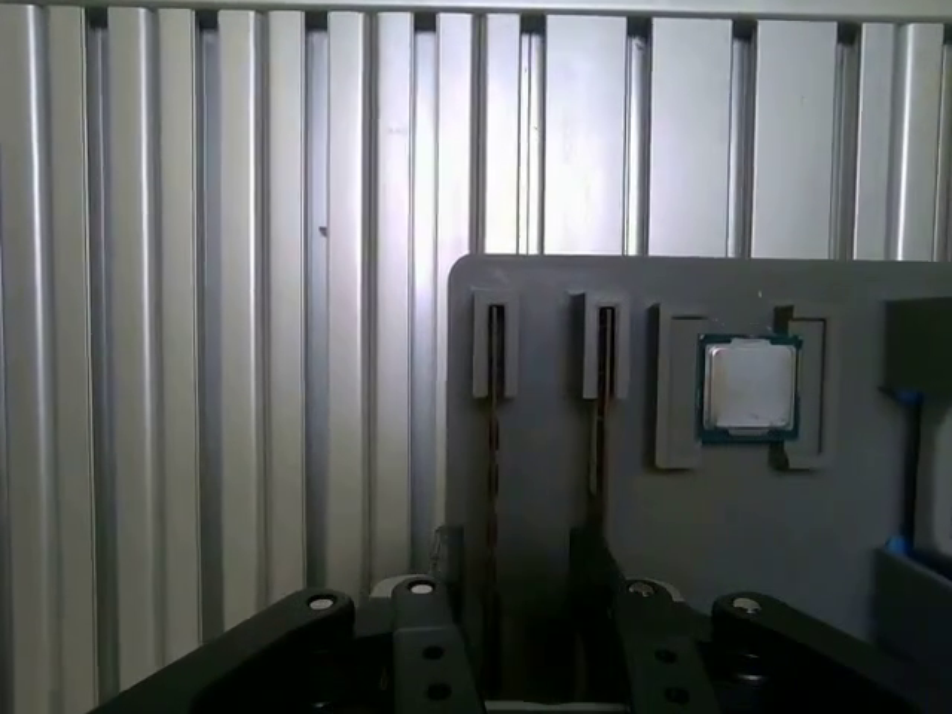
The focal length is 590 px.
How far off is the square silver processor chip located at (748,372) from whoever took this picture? ~20 cm.
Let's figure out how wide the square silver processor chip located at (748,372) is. ~3 cm.
